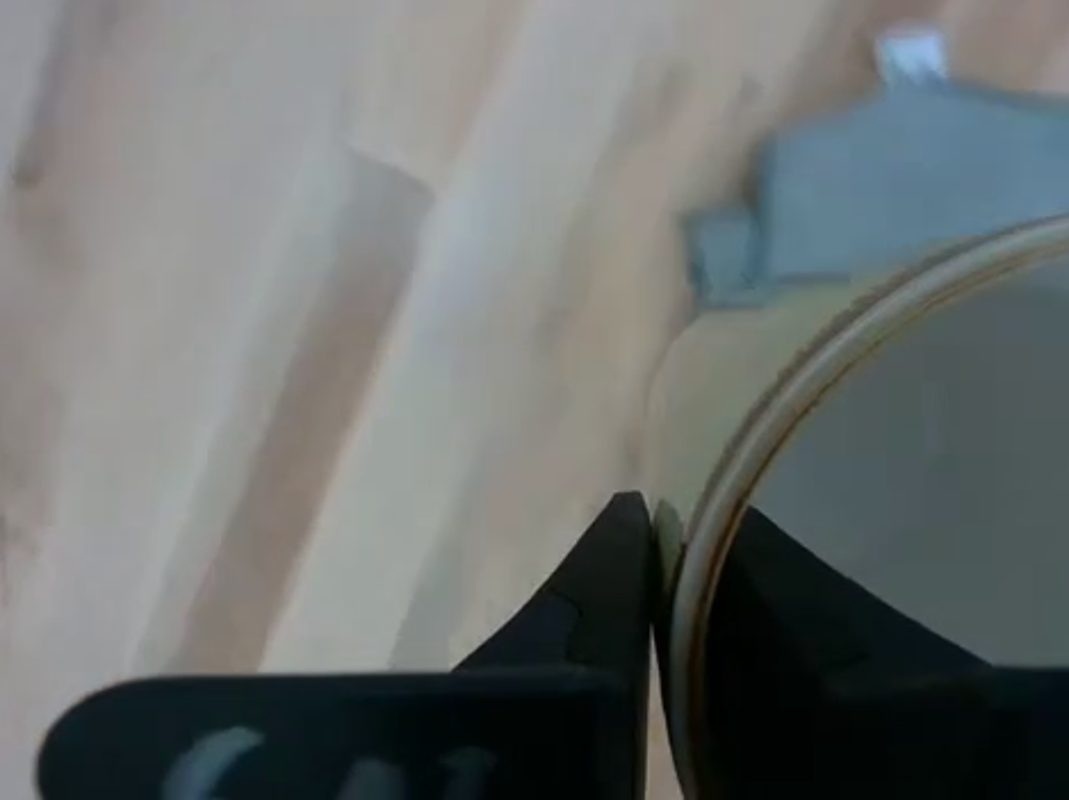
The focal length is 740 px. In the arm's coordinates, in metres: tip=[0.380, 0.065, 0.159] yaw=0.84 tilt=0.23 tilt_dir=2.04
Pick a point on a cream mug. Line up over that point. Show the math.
Cream mug: pixel (1051, 504)
Where the gripper would land: (594, 388)
Offset right in the image: about 0.064 m
Offset up in the image: about 0.000 m
Image right, in the arm's axes = (cos(yaw), sin(yaw)) = (cos(0.84), sin(0.84)) = (0.667, 0.745)
Image up, in the arm's axes = (-sin(yaw), cos(yaw)) = (-0.745, 0.667)
Move = offset right * image right + offset up * image up = 0.064 * (0.667, 0.745) + 0.000 * (-0.745, 0.667) = (0.043, 0.048) m
Target = tip + move = (0.380, 0.065) + (0.043, 0.048) = (0.423, 0.113) m
Distance to move = sqrt(0.043^2 + 0.048^2) = 0.064 m
Lined up to begin with (within 0.02 m)? 0.064 >= 0.02, so no
